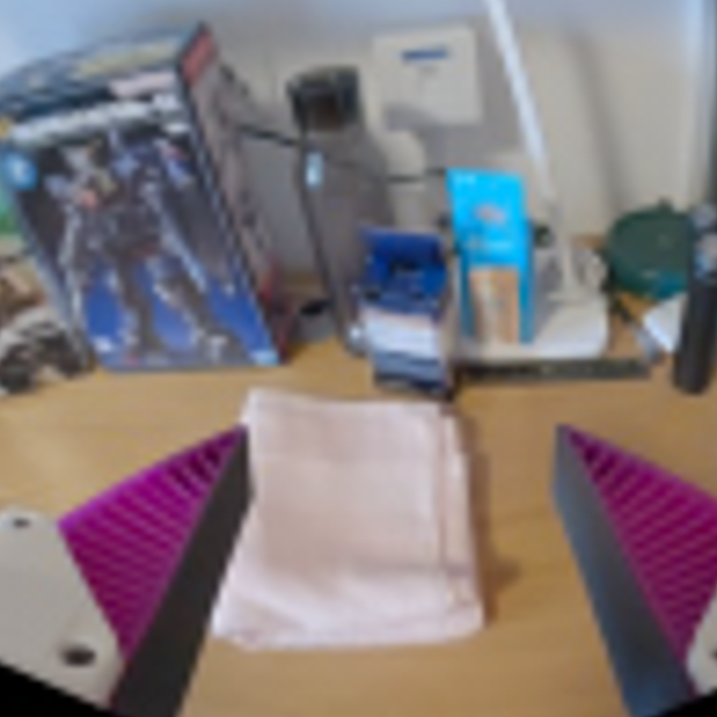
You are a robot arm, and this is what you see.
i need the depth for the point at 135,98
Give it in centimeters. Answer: 40.1
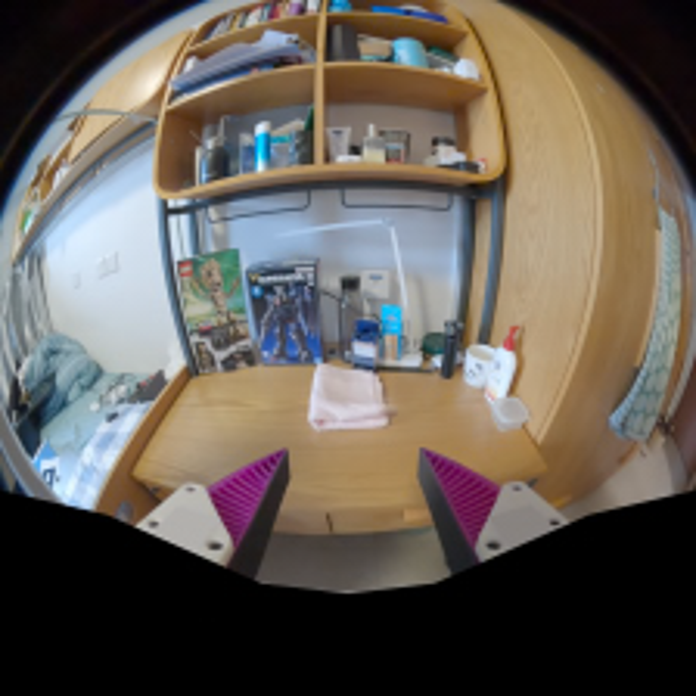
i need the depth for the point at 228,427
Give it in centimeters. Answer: 58.4
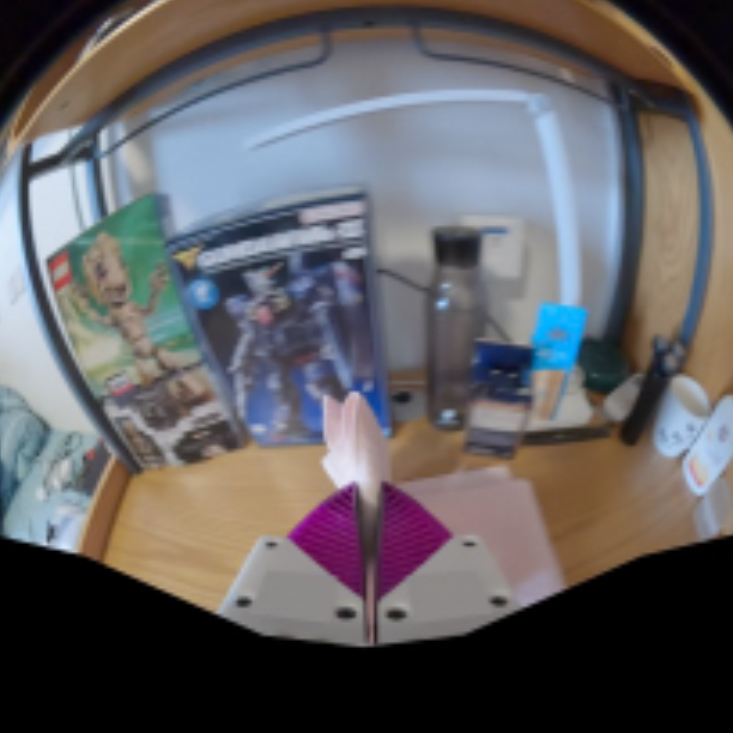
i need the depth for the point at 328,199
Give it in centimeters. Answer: 22.4
